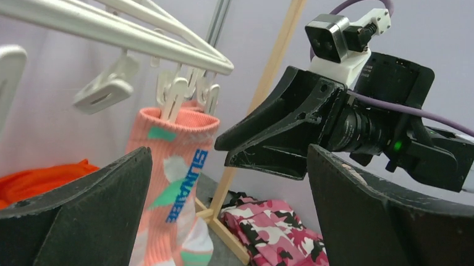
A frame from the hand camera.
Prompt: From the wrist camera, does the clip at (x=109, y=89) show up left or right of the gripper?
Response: For alignment with the clip at (x=109, y=89), the direction of travel is left.

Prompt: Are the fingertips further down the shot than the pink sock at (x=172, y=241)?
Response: No.

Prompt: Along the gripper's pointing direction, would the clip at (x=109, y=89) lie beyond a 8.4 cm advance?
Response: no

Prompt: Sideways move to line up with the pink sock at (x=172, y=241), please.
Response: The left-right offset of the pink sock at (x=172, y=241) with respect to the end effector is 7 cm to the left.

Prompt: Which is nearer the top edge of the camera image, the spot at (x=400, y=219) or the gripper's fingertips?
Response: The gripper's fingertips are nearer the top of the camera image than the spot at (x=400, y=219).

